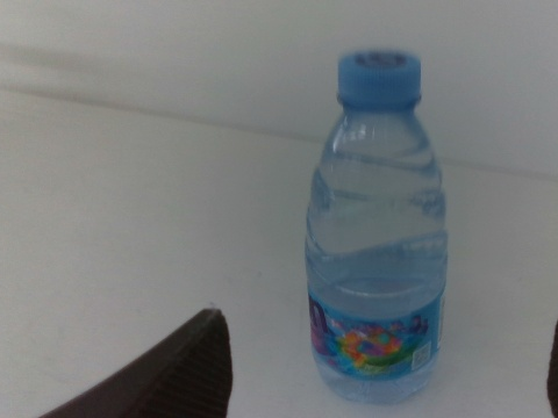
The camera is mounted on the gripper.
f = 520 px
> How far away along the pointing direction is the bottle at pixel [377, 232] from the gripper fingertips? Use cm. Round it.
9 cm
